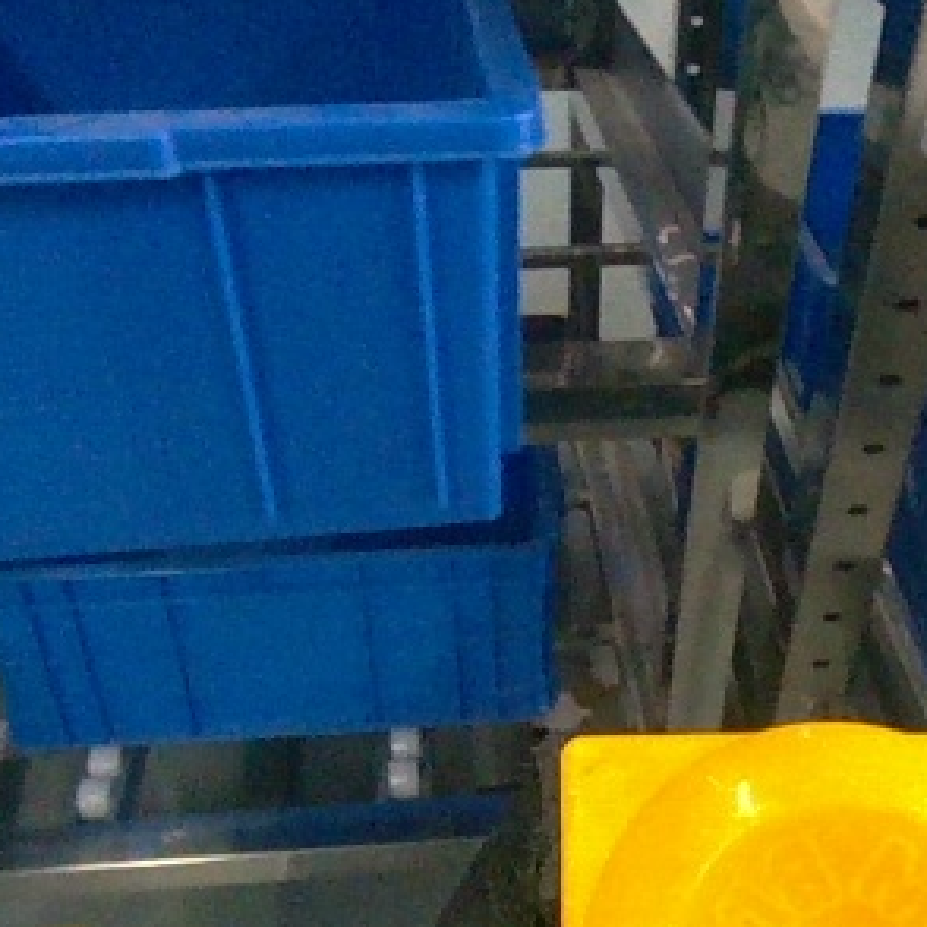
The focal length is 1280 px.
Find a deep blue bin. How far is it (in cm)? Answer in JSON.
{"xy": [420, 629], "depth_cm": 94.8}
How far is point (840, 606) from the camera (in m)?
0.847
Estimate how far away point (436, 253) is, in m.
0.442
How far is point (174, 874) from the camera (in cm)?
91.5
